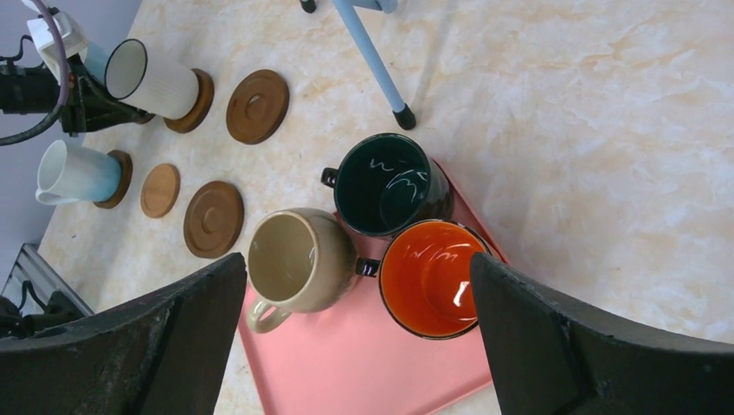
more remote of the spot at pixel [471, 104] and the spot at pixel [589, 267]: The spot at pixel [471, 104].
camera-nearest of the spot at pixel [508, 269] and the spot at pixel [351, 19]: The spot at pixel [508, 269].
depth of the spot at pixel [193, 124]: 23 in.
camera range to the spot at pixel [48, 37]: 17 in.
